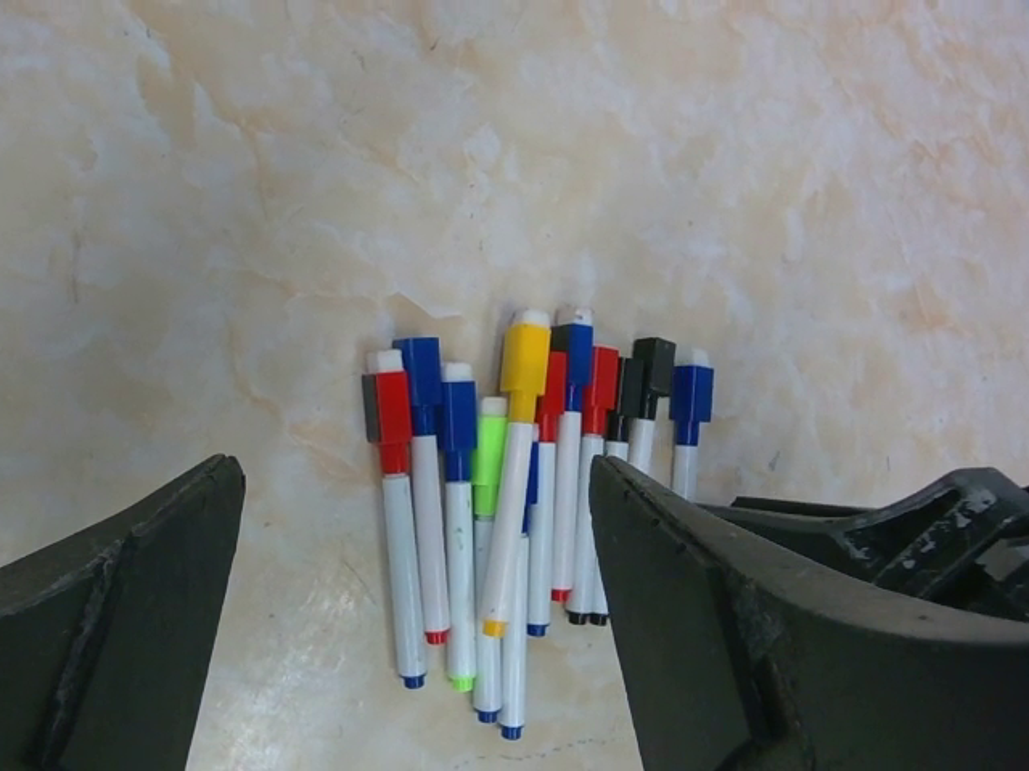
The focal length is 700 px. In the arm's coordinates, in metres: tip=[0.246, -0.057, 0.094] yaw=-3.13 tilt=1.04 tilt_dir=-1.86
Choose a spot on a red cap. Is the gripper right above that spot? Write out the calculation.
Red cap: at (550, 408)
Spot straight below the gripper: (296, 469)
Gap right in the image ≈ 0.091 m
Gap up in the image ≈ 0.021 m
Image right, in the arm's axes = (cos(yaw), sin(yaw)) = (cos(-3.13), sin(-3.13)) = (-1.000, -0.012)
Image up, in the arm's axes = (-sin(yaw), cos(yaw)) = (0.012, -1.000)
Move = gap right * image right + gap up * image up = 0.091 * (-1.000, -0.012) + 0.021 * (0.012, -1.000) = (-0.091, -0.022) m
Goal = tip + move = (0.246, -0.057) + (-0.091, -0.022) = (0.155, -0.079) m
Distance to move = sqrt((-0.091)^2 + (-0.022)^2) = 0.094 m
Lined up (within 0.02 m)? 0.094 >= 0.02, so no
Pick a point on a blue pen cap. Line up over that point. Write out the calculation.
Blue pen cap: at (455, 429)
Spot straight below the gripper: (296, 469)
Gap right in the image ≈ 0.051 m
Gap up in the image ≈ 0.012 m
Image right, in the arm's axes = (cos(yaw), sin(yaw)) = (cos(-3.13), sin(-3.13)) = (-1.000, -0.012)
Image up, in the arm's axes = (-sin(yaw), cos(yaw)) = (0.012, -1.000)
Move = gap right * image right + gap up * image up = 0.051 * (-1.000, -0.012) + 0.012 * (0.012, -1.000) = (-0.051, -0.013) m
Goal = tip + move = (0.246, -0.057) + (-0.051, -0.013) = (0.195, -0.070) m
Distance to move = sqrt((-0.051)^2 + (-0.013)^2) = 0.053 m
Lined up before the move (within 0.02 m)? 0.053 >= 0.02, so no
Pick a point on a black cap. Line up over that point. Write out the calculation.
Black cap: at (655, 352)
Spot straight below the gripper: (296, 469)
Gap right in the image ≈ 0.142 m
Gap up in the image ≈ 0.044 m
Image right, in the arm's axes = (cos(yaw), sin(yaw)) = (cos(-3.13), sin(-3.13)) = (-1.000, -0.012)
Image up, in the arm's axes = (-sin(yaw), cos(yaw)) = (0.012, -1.000)
Move = gap right * image right + gap up * image up = 0.142 * (-1.000, -0.012) + 0.044 * (0.012, -1.000) = (-0.141, -0.046) m
Goal = tip + move = (0.246, -0.057) + (-0.141, -0.046) = (0.105, -0.103) m
Distance to move = sqrt((-0.141)^2 + (-0.046)^2) = 0.148 m
Lined up before the move (within 0.02 m)? 0.148 >= 0.02, so no
